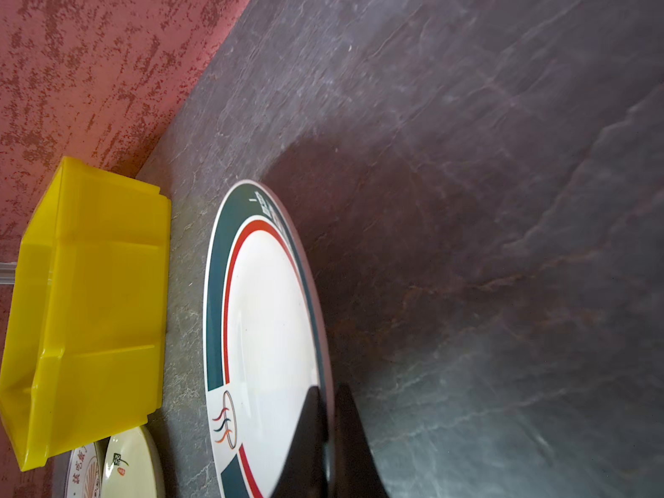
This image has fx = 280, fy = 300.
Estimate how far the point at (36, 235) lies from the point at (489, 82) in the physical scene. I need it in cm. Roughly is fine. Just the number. 63
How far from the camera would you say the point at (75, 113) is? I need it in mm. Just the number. 349
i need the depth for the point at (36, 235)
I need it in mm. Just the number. 439
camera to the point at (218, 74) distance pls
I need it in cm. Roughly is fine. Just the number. 29
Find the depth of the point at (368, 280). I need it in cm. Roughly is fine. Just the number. 16
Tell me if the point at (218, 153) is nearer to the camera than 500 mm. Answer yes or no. yes
